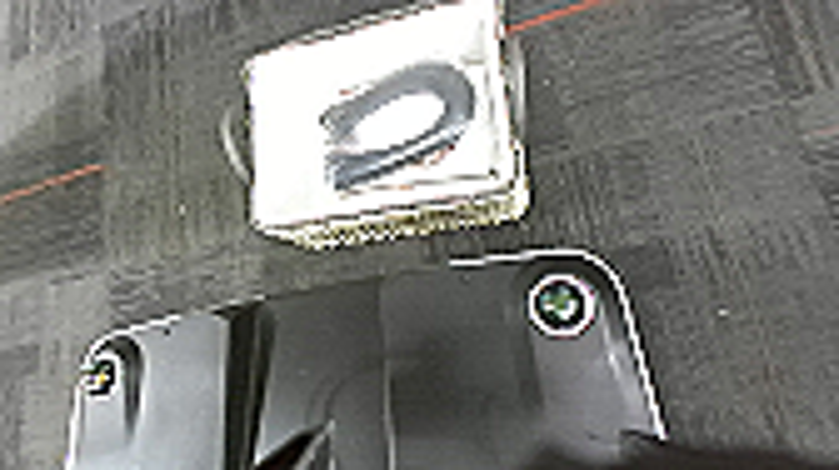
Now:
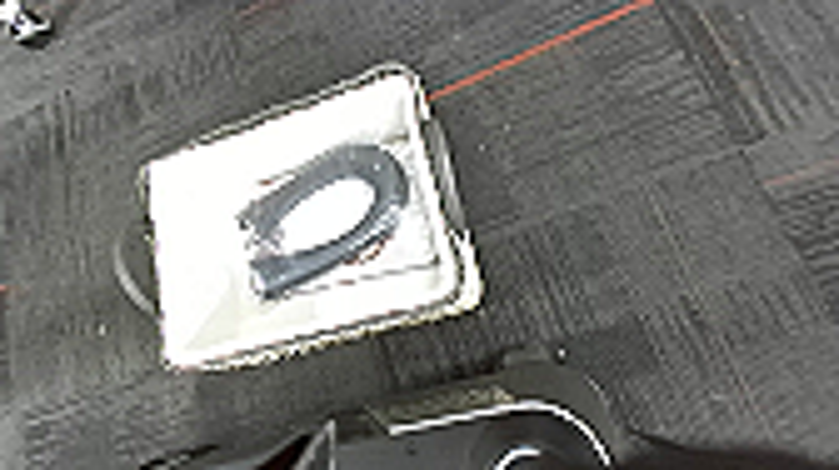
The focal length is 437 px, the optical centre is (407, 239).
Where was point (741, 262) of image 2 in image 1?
[768, 201]
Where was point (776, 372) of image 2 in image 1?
[783, 298]
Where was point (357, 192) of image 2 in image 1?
[427, 105]
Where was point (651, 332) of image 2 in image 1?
[675, 255]
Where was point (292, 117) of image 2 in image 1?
[382, 27]
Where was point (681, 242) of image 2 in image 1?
[715, 179]
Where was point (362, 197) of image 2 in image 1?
[432, 109]
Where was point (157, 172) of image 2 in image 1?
[259, 65]
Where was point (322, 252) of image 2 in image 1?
[392, 151]
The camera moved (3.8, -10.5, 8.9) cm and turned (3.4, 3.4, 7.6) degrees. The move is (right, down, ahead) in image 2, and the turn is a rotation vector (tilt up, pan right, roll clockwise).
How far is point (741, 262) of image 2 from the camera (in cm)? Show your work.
In image 1: (768, 201)
Lens distortion: small
Without the rotation = (768, 201) rotated by (-3.4, -3.4, -7.6) degrees = (718, 185)
Shift in y = 185 - 262 = -77 px
Pixels from centre = 185 - 239 = -54 px
Depth = (focal length × move down - pixels from centre × move ahead) / shift = (437 × (-10.5) - (-54) × 8.9) / (-77) = (-4588.5 - (-480.6)) / (-77) = -4107.9 / (-77) = 53.3 cm
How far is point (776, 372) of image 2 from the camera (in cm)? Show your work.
In image 1: (783, 298)
Lens distortion: small
Without the rotation = (783, 298) rotated by (-3.4, -3.4, -7.6) degrees = (748, 274)
Shift in y = 274 - 372 = -98 px
Pixels from centre = 274 - 239 = 35 px
Depth = (focal length × move down - pixels from centre × move ahead) / shift = (437 × (-10.5) - 35 × 8.9) / (-98) = (-4588.5 - 311.5) / (-98) = -4900 / (-98) = 50.0 cm
